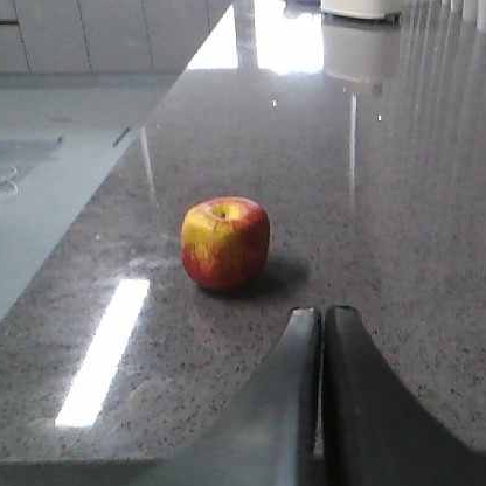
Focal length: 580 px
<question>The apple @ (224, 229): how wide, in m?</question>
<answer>0.068 m</answer>
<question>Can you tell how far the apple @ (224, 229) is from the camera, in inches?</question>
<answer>17.6 in</answer>
